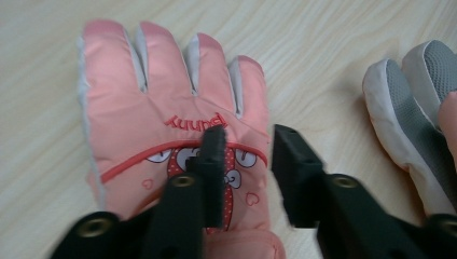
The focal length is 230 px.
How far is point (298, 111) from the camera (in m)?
0.170
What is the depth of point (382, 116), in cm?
14.7
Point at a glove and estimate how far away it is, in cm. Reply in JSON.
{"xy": [153, 105], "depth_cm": 11.7}
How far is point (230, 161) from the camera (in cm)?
11.3
